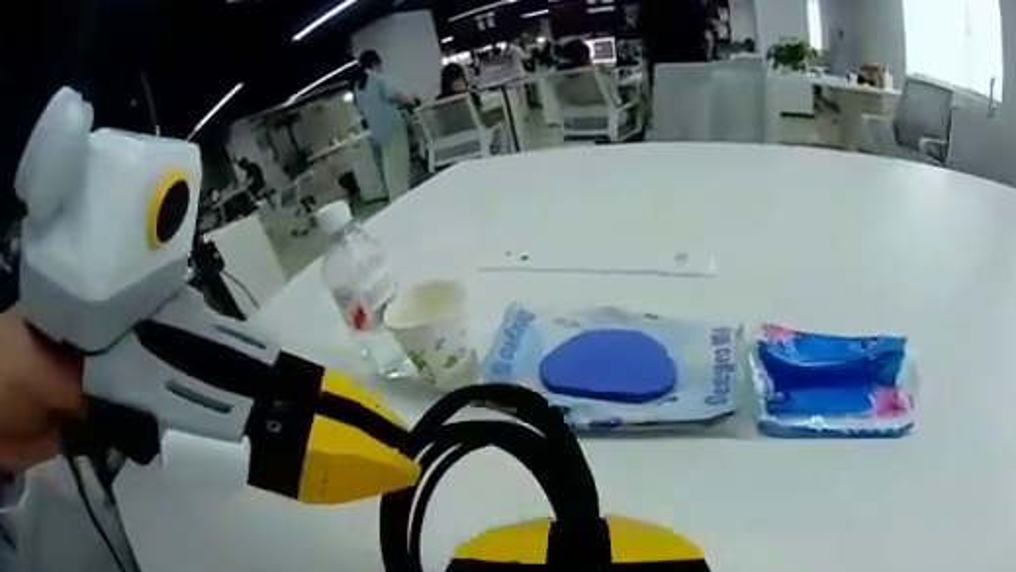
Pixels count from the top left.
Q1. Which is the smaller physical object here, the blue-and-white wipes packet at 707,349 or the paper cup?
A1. The paper cup.

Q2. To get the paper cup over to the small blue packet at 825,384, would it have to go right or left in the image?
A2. Right.

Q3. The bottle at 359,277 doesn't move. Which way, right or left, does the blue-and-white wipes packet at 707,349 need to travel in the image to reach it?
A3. Left.

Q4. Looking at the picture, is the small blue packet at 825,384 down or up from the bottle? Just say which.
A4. Down.

